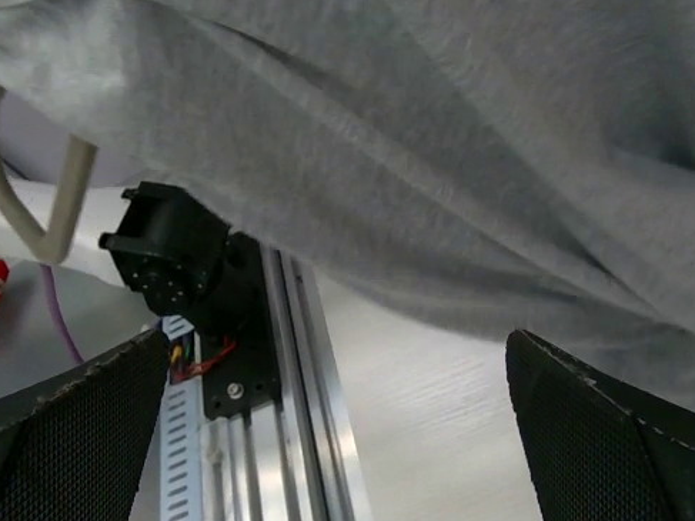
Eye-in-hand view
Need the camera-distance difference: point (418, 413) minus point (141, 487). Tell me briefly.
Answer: Close to -6.1 cm.
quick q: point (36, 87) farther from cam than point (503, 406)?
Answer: no
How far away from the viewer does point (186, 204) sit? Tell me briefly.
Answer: Roughly 42.4 cm.
